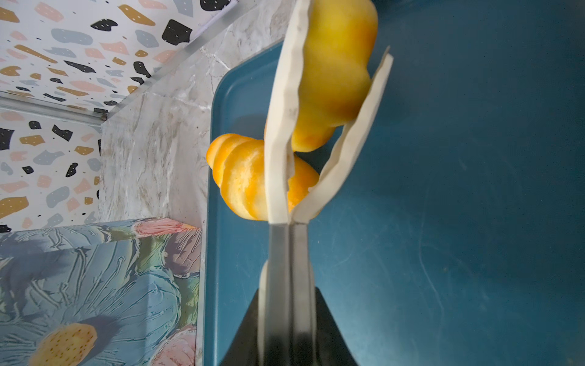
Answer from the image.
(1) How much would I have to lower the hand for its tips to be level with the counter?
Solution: 6.4 centimeters
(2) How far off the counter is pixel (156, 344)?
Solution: 4.5 centimeters
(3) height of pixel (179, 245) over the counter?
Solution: 2.6 centimeters
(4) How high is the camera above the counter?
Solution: 14.0 centimeters
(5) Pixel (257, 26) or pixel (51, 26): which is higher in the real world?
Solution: pixel (51, 26)
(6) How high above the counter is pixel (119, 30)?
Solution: 5.7 centimeters
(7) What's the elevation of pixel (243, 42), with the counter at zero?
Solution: 0.0 centimeters
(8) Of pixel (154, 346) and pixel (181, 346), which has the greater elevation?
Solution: pixel (154, 346)
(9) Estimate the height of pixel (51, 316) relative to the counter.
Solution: 12.3 centimeters
